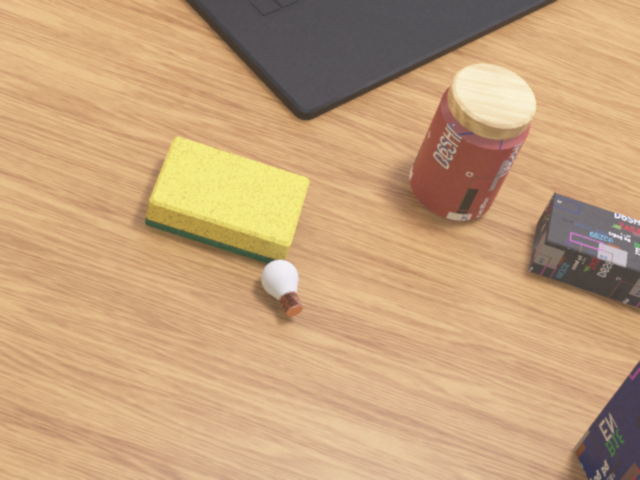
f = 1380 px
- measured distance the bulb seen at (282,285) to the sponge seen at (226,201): 0.07 meters.
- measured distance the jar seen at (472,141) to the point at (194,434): 0.26 meters.
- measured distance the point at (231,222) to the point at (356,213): 0.10 meters.
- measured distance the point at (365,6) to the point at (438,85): 0.09 meters.
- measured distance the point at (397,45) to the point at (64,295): 0.34 meters.
